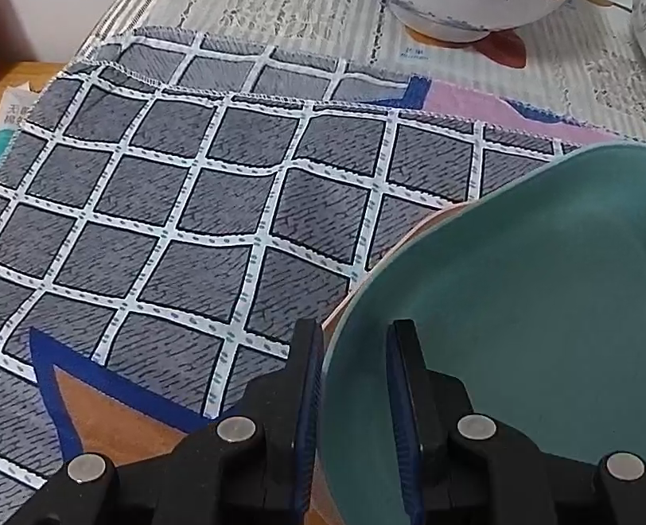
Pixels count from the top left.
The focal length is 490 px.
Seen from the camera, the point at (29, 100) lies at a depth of 40.7 centimetres.
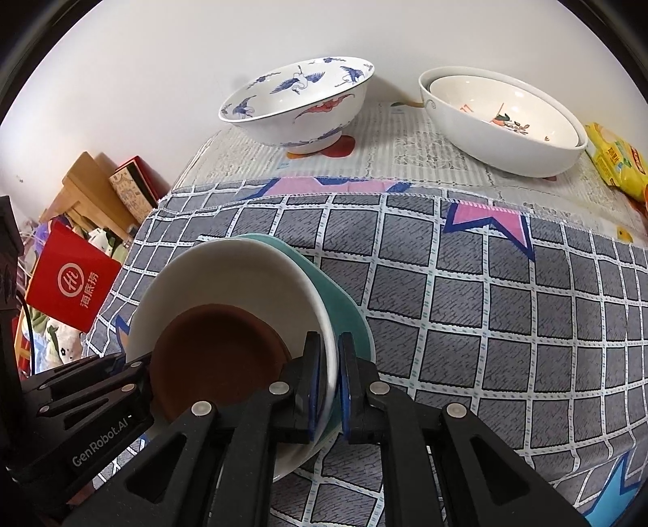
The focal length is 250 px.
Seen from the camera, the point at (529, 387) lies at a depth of 11.2 centimetres.
